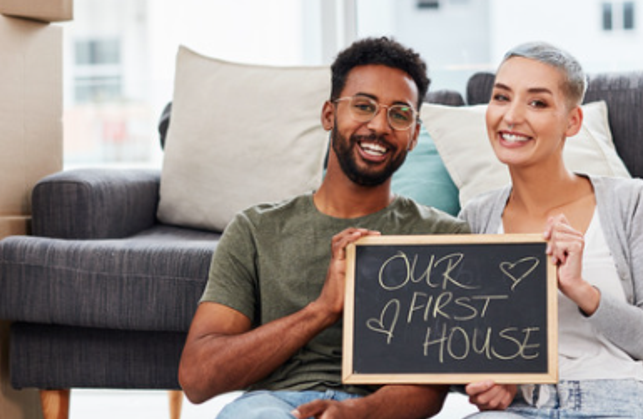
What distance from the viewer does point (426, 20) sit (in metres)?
3.64

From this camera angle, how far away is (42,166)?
2.72m

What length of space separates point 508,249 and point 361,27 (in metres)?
1.99

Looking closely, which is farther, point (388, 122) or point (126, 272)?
point (126, 272)

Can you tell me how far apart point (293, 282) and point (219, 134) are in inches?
37.5

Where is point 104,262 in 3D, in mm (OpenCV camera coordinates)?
(-420, 104, 2335)

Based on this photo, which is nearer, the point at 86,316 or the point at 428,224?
the point at 428,224

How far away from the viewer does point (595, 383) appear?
181cm

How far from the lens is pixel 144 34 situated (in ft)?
12.7

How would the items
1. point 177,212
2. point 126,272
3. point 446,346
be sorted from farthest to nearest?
point 177,212
point 126,272
point 446,346

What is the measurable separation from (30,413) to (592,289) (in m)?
1.35

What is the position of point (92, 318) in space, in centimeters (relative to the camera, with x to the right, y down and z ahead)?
(-44, 21, 234)

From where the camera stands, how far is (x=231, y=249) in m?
1.93

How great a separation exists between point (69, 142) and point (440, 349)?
2.40m

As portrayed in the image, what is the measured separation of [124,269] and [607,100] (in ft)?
3.91

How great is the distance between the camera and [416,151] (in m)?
2.70

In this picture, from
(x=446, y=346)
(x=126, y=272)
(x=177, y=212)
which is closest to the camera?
(x=446, y=346)

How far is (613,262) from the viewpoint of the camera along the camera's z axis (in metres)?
1.88

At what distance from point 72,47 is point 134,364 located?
1847mm

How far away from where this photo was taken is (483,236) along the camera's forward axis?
6.01 ft

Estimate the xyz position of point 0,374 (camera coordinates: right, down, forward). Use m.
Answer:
(-0.66, 0.34, 2.49)

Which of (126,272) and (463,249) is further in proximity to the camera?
(126,272)

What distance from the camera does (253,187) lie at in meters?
2.72
